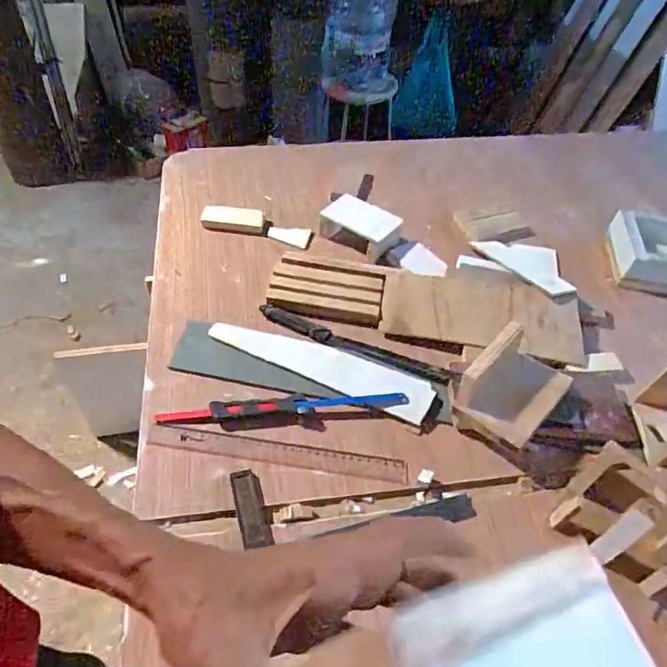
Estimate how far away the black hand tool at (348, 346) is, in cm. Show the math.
Edges: (260, 310), (452, 381)
Real size across the line of sight ~ 28.1 cm
Size in pixels = sqrt((452 - 260)**2 + (381 - 310)**2) = 205 px
Focal length ~ 520 px
Depth = focal length * real size / size in pixels = 520 * 28.1 / 205 = 71.3 cm
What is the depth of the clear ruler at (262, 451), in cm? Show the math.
Edges: (149, 433), (407, 472)
Real size across the line of sight ~ 30.7 cm
Size in pixels = sqrt((407 - 149)**2 + (472 - 433)**2) = 261 px
Depth = focal length * real size / size in pixels = 520 * 30.7 / 261 = 61.2 cm
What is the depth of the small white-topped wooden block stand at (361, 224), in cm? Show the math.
Edges: (325, 206), (395, 245)
Real size across the line of sight ~ 13.3 cm
Size in pixels = sqrt((395 - 325)**2 + (245 - 206)**2) = 80 px
Depth = focal length * real size / size in pixels = 520 * 13.3 / 80 = 86.5 cm
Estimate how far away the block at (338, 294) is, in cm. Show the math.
Edges: (268, 278), (383, 298)
Real size across the line of sight ~ 17.8 cm
Size in pixels = sqrt((383 - 268)**2 + (298 - 278)**2) = 117 px
Depth = focal length * real size / size in pixels = 520 * 17.8 / 117 = 79.1 cm
